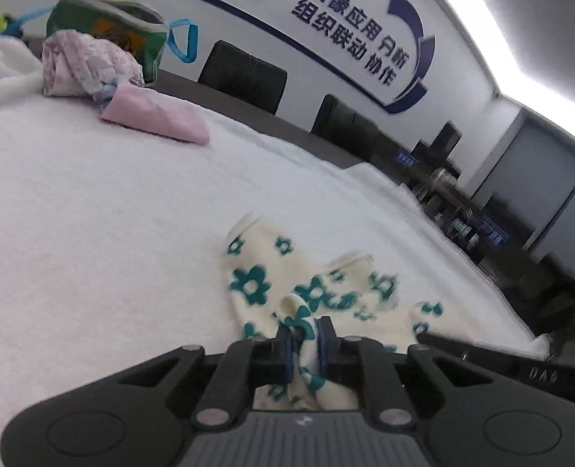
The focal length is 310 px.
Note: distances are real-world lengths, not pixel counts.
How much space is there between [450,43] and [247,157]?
367.6 centimetres

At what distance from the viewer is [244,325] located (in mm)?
169

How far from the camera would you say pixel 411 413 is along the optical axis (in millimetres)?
57

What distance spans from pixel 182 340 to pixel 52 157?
19.5cm

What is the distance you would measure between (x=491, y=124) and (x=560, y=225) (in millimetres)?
1680

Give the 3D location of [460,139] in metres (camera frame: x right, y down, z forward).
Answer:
(2.320, -1.320, 3.644)

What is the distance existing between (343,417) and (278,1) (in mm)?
2841

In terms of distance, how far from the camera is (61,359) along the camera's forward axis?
0.100m

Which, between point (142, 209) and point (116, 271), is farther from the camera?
point (142, 209)

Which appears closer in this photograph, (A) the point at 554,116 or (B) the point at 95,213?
(B) the point at 95,213

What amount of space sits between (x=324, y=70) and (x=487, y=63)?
2.357 m

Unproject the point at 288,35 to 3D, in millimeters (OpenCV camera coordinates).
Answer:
(-18, -1718, 2308)

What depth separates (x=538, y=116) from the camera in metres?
3.003

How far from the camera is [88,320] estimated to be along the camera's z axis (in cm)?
12.3

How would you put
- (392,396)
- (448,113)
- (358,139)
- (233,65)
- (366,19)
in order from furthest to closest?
(448,113) → (366,19) → (358,139) → (233,65) → (392,396)

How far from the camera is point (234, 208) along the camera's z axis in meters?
0.298

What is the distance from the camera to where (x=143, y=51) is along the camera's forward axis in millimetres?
471

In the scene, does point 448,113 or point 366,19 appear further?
point 448,113

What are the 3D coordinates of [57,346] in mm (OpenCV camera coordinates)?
(-102, 47, 103)

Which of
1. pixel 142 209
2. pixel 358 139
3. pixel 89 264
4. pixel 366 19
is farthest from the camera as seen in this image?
pixel 366 19

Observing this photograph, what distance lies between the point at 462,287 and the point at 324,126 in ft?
4.264

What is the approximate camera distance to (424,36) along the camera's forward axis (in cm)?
263.7

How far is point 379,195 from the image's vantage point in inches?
28.93
